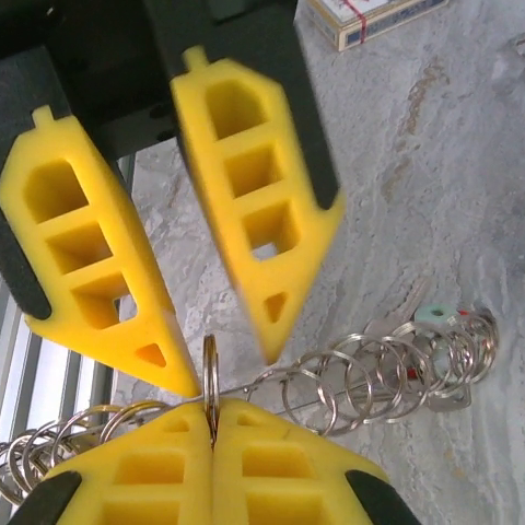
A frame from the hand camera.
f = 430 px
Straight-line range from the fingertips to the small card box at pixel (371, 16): 0.318m.
